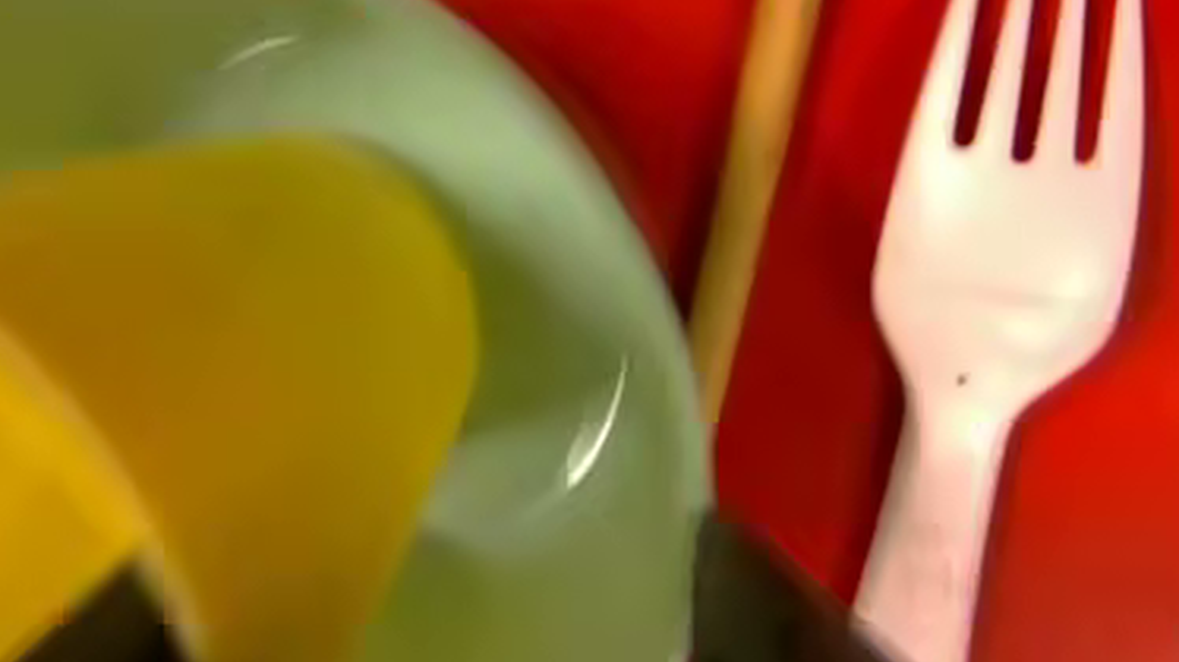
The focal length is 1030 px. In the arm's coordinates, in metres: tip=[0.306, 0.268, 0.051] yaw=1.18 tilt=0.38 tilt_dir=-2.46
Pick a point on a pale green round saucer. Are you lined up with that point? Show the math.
Pale green round saucer: pixel (515, 420)
Going straight down, the gripper lands at: (573, 360)
Gap right in the image ≈ -0.008 m
Gap up in the image ≈ -0.011 m
Image right, in the arm's axes = (cos(yaw), sin(yaw)) = (cos(1.18), sin(1.18)) = (0.381, 0.925)
Image up, in the arm's axes = (-sin(yaw), cos(yaw)) = (-0.925, 0.381)
Move = gap right · image right + gap up · image up = -0.008 · (0.381, 0.925) + (-0.011) · (-0.925, 0.381) = (0.007, -0.012) m
Goal = tip + move = (0.306, 0.268) + (0.007, -0.012) = (0.313, 0.256) m
Length of the move = √(0.007² + (-0.012)²) = 0.014 m
Lined up (within 0.02 m)? 0.014 < 0.02, so yes
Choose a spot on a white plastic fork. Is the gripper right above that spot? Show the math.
White plastic fork: pixel (997, 263)
Going straight down, the gripper lands at: (573, 360)
Gap right in the image ≈ 0.048 m
Gap up in the image ≈ 0.019 m
Image right, in the arm's axes = (cos(yaw), sin(yaw)) = (cos(1.18), sin(1.18)) = (0.381, 0.925)
Image up, in the arm's axes = (-sin(yaw), cos(yaw)) = (-0.925, 0.381)
Move = gap right · image right + gap up · image up = 0.048 · (0.381, 0.925) + 0.019 · (-0.925, 0.381) = (0.001, 0.052) m
Goal = tip + move = (0.306, 0.268) + (0.001, 0.052) = (0.307, 0.320) m
Length of the move = √(0.001² + 0.052²) = 0.052 m
Lined up (within 0.02 m)? 0.052 ≥ 0.02, so no
